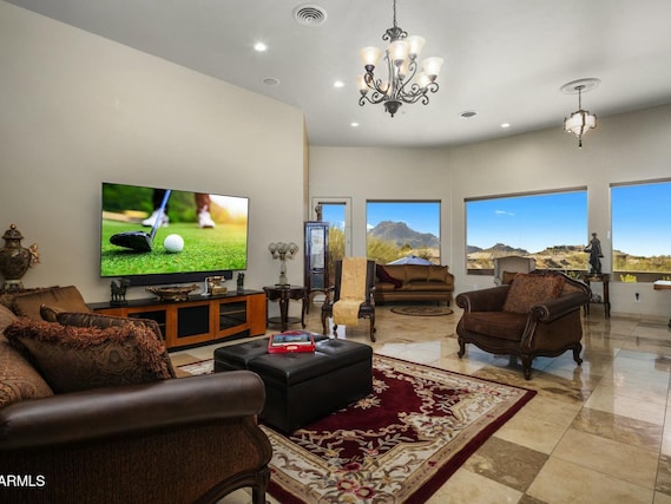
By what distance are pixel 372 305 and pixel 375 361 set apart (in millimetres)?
1120

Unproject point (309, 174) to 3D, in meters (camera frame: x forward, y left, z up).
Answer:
(7.73, 0.54, 1.64)

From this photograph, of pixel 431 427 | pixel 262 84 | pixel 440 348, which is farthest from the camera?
pixel 262 84

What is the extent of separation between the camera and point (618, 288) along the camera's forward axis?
6032mm

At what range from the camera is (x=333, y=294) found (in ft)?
16.9

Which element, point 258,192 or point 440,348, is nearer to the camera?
point 440,348

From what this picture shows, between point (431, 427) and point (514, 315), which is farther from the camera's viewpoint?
point (514, 315)

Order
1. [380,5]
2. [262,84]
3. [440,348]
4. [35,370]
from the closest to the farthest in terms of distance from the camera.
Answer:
[35,370]
[380,5]
[440,348]
[262,84]

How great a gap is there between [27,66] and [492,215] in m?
7.49

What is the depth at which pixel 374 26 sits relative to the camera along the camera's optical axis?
3611mm

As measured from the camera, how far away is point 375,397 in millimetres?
2743

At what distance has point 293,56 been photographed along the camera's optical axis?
13.7 feet

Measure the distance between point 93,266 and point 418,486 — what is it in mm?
3662

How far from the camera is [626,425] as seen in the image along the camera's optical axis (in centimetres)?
229

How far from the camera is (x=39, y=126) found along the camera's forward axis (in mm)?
3443

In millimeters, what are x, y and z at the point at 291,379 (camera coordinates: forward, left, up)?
(2165, 257, -749)

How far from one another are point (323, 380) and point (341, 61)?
363cm

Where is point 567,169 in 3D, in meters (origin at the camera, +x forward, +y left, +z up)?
(6.52, -4.13, 1.47)

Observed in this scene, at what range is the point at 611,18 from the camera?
11.3 ft

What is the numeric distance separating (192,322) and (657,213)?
7.05 meters

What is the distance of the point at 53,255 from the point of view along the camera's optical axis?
3.54m

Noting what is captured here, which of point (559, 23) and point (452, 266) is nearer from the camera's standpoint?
point (559, 23)

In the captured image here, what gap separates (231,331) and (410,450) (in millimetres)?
2935
